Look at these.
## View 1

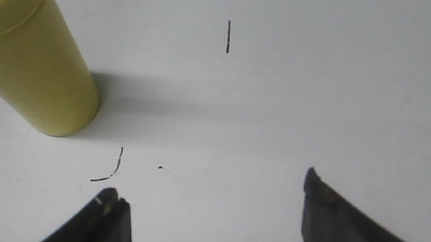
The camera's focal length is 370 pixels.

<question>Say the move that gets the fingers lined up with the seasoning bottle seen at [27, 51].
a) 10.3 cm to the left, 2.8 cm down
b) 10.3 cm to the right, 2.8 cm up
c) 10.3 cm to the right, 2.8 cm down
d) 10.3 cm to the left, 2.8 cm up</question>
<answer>d) 10.3 cm to the left, 2.8 cm up</answer>
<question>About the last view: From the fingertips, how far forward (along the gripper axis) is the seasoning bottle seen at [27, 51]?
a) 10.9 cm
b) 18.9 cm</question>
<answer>a) 10.9 cm</answer>
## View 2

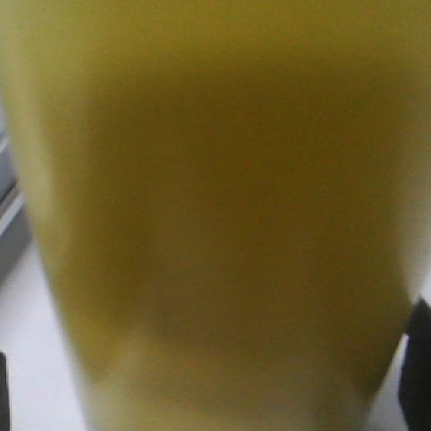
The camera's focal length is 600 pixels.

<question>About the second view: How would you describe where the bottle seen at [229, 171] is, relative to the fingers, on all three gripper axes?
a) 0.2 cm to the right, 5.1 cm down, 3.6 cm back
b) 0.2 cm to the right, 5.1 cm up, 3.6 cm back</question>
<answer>b) 0.2 cm to the right, 5.1 cm up, 3.6 cm back</answer>
